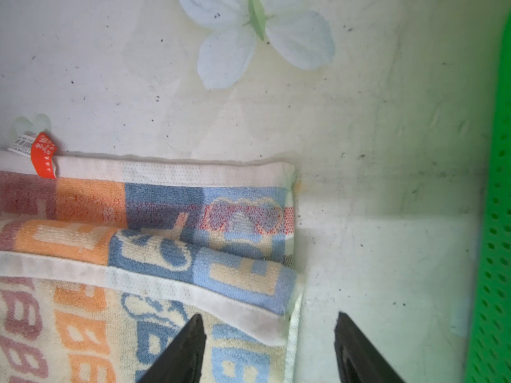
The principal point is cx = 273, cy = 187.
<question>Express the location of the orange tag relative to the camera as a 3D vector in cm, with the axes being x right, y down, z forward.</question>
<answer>-16.7, -3.7, 15.7</answer>
